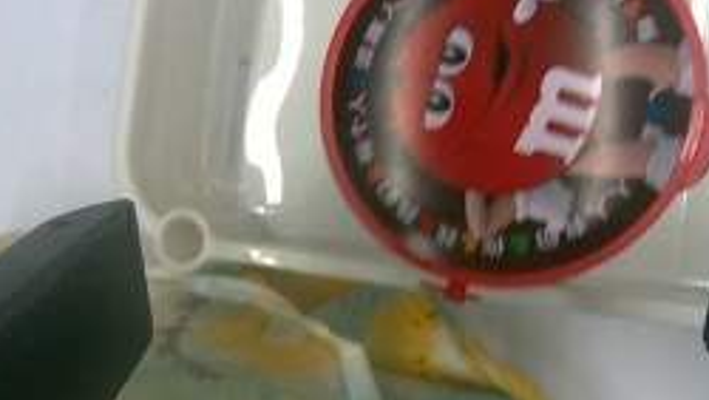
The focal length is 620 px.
Please tell me the depth of the point at (268, 217) as seen from the camera. Reply in plain English.
Answer:
About 19.6 cm from the camera.
Please tell me the depth of the cartoon lid near (514, 97) as seen from the camera. Reply in plain English.
Answer:
About 10.2 cm from the camera.
Please tell me the depth of the point at (120, 32) as seen from the camera. Reply in plain English.
Answer:
About 21.7 cm from the camera.
Please tell me the depth of the point at (60, 29) as seen from the camera. Reply in plain English.
Answer:
About 22.3 cm from the camera.
